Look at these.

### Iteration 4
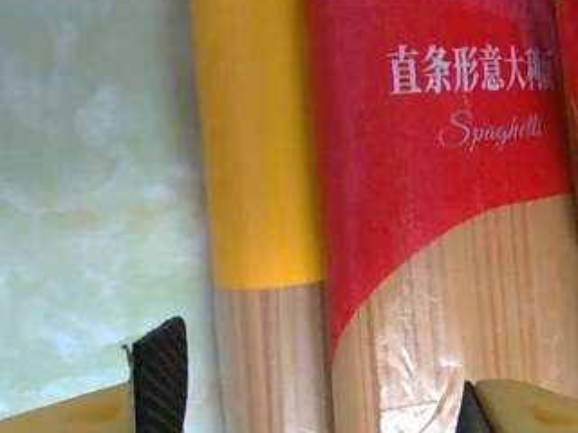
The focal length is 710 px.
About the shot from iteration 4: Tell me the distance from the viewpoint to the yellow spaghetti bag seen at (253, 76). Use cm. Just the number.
18.0


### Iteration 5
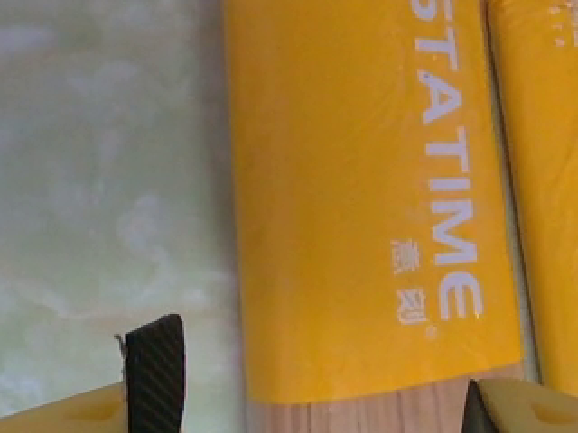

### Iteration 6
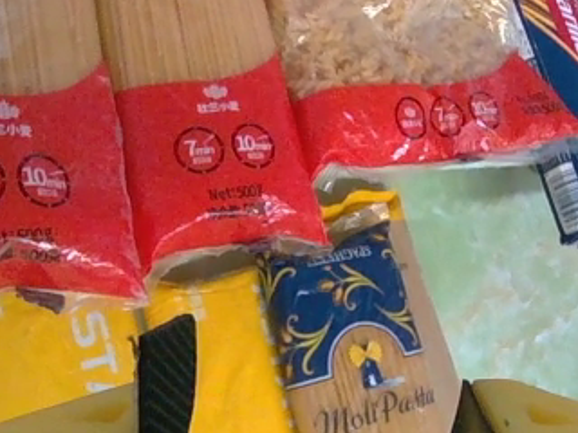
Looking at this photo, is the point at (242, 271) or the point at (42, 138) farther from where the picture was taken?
point at (242, 271)

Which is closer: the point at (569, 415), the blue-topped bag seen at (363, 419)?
point at (569, 415)

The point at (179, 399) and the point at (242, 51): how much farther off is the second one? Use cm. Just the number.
23.3

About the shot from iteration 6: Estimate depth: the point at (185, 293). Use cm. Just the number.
35.1

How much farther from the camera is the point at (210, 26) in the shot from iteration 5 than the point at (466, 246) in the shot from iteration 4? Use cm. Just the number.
2.8


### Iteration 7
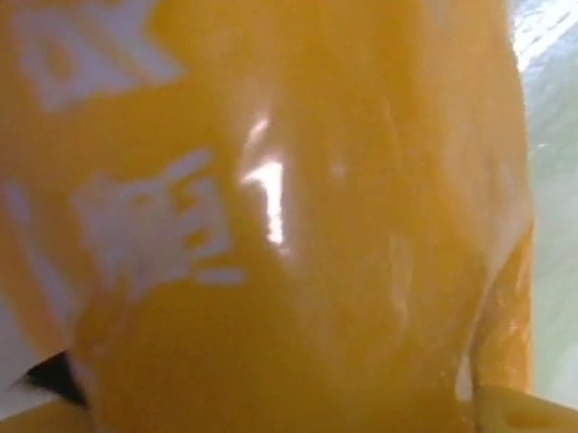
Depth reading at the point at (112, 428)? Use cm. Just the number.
7.0

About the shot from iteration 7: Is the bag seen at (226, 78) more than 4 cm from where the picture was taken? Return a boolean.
True

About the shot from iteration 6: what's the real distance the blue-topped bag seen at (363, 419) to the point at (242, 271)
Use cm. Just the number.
9.2

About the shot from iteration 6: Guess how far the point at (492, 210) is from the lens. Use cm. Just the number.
49.5

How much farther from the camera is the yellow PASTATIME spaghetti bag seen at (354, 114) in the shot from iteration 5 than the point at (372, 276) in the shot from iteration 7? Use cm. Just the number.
11.9

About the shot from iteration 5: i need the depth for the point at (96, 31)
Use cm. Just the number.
19.6

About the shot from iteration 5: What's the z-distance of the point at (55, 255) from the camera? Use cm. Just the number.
19.0

